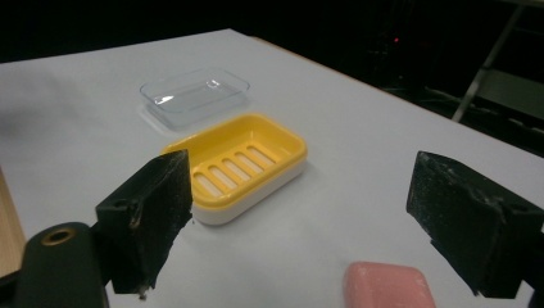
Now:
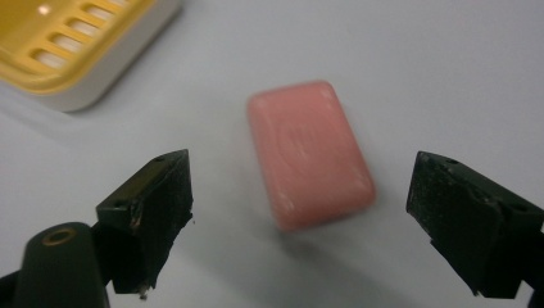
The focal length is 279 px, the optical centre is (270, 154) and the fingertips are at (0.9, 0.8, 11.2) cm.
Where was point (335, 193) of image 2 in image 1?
out of view
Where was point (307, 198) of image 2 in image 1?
out of view
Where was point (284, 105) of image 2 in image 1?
[382, 279]
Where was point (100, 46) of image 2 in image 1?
[250, 188]
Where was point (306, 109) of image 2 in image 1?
[401, 289]
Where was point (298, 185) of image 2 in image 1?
out of view
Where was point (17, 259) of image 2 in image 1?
out of view
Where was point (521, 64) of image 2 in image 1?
out of view
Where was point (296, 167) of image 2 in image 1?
out of view
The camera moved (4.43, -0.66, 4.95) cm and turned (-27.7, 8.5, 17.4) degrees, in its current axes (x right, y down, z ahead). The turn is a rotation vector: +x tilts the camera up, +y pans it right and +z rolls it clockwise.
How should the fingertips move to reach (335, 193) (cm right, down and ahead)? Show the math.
Same point in image 1: out of view, so can't triangulate
Depth ≈ 13.4 cm
Right of the camera = (x - centre x) * depth / focal length = (335 - 270) * 13.4 / 279 = 3.1 cm
Down from the camera = (y - centre y) * depth / focal length = (193 - 154) * 13.4 / 279 = 1.9 cm
From the fingertips = (right, down, depth) - fingertips = (3.1, 1.9, 13.4) - (0.9, 0.8, 11.2) = (2.2, 1.1, 2.2) cm
If I closed now, would that point be between the fingertips? no
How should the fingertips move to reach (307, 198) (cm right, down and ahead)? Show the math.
Same point in image 1: out of view, so can't triangulate
Depth ≈ 13.3 cm
Right of the camera = (x - centre x) * depth / focal length = (307 - 270) * 13.3 / 279 = 1.8 cm
Down from the camera = (y - centre y) * depth / focal length = (198 - 154) * 13.3 / 279 = 2.1 cm
From the fingertips = (right, down, depth) - fingertips = (1.8, 2.1, 13.3) - (0.9, 0.8, 11.2) = (0.9, 1.3, 2.1) cm
If I closed now, would that point be between the fingertips? no
